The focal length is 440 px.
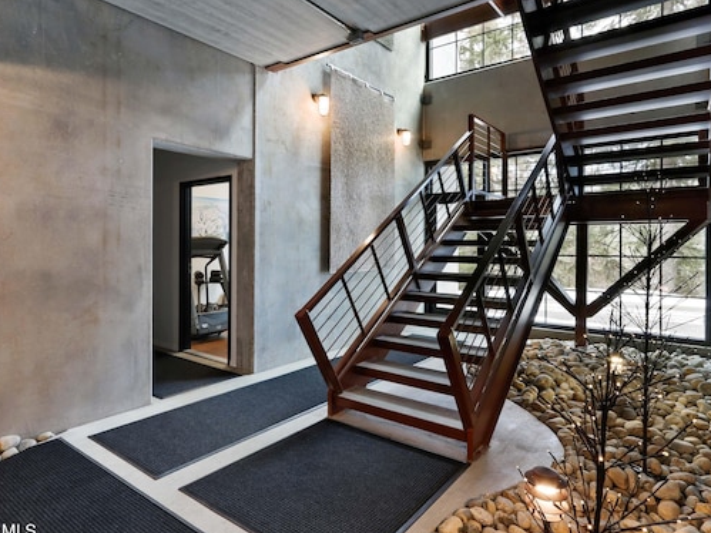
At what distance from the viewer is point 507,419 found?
3.65m

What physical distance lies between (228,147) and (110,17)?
142cm

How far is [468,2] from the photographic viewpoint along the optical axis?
3.39 metres

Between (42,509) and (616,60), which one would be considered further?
(616,60)

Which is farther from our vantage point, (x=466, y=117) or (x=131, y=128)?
(x=466, y=117)

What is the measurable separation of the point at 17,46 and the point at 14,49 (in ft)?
0.10

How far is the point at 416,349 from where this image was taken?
3.63 metres

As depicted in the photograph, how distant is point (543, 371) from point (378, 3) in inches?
150

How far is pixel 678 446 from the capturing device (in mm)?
3079

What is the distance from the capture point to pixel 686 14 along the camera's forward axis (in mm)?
2941

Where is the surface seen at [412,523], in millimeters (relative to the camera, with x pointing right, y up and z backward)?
(287, -1304, -2302)

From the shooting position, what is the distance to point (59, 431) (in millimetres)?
3282

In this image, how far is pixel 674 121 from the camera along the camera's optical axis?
3638mm

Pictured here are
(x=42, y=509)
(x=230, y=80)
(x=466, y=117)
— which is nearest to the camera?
(x=42, y=509)

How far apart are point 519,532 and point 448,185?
553 cm

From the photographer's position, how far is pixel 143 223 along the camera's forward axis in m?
3.76

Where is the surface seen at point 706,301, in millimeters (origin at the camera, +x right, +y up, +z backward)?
(4265, -418, -5533)

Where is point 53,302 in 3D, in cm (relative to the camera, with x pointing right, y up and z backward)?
(-223, -27, -322)

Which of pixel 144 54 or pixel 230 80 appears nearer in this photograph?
pixel 144 54

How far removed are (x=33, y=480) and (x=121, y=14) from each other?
343 cm

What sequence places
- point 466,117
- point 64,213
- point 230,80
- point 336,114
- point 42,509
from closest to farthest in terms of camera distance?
point 42,509 < point 64,213 < point 230,80 < point 336,114 < point 466,117

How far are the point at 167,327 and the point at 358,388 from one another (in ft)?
10.1

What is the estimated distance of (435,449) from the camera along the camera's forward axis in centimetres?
310
